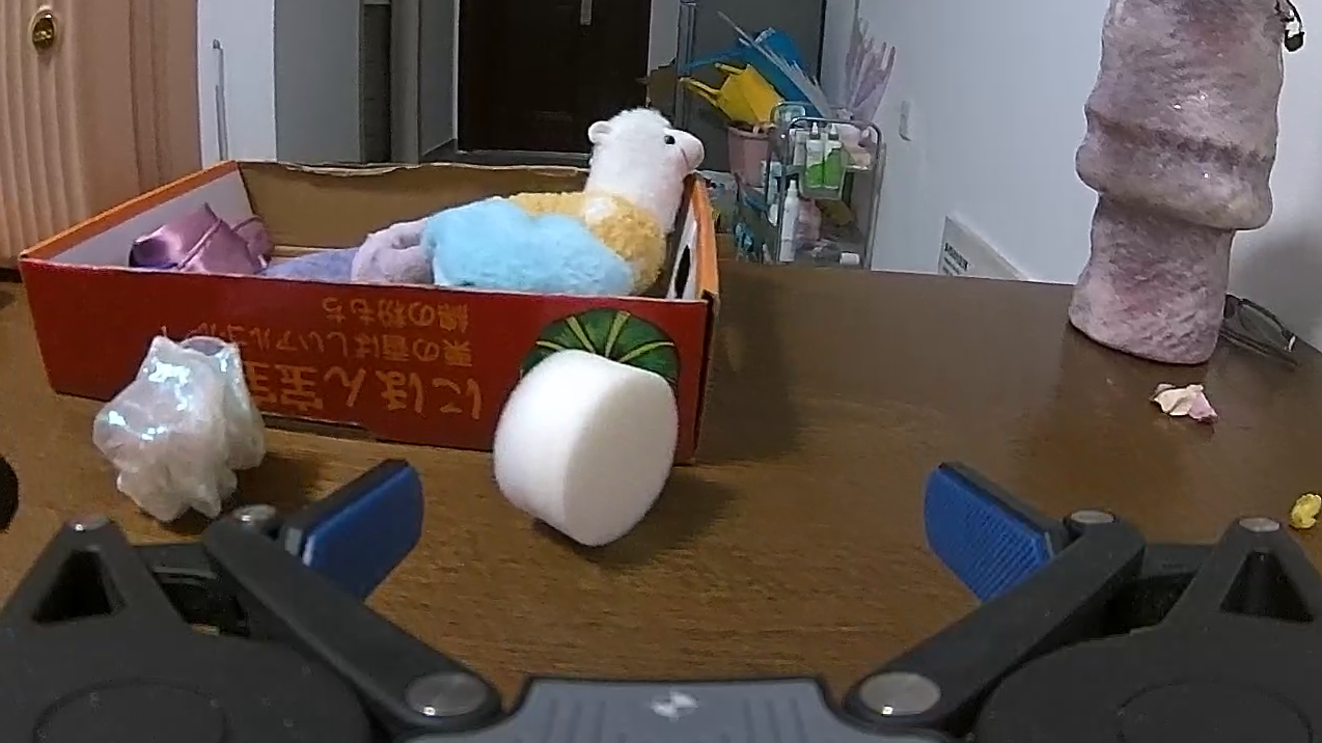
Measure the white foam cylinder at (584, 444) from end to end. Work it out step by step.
Physical size ≈ 5.5 cm
Edge pixels: (546, 522), (625, 364)
Apparent size = sqrt((625 - 546)^2 + (522 - 364)^2) = 177 px
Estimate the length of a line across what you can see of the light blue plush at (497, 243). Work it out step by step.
Physical size ≈ 8.3 cm
Edge pixels: (422, 238), (613, 252)
Apparent size = sqrt((613 - 422)^2 + (252 - 238)^2) = 192 px
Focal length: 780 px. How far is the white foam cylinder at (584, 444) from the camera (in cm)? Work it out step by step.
Distance = focal length * physical size / apparent size = 780 * 5.5 / 177 = 24.2 cm
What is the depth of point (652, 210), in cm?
43.1
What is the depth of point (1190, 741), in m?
0.042
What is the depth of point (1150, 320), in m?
0.410
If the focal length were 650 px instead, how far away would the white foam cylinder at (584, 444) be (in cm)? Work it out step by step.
Distance = focal length * physical size / apparent size = 650 * 5.5 / 177 = 20.2 cm
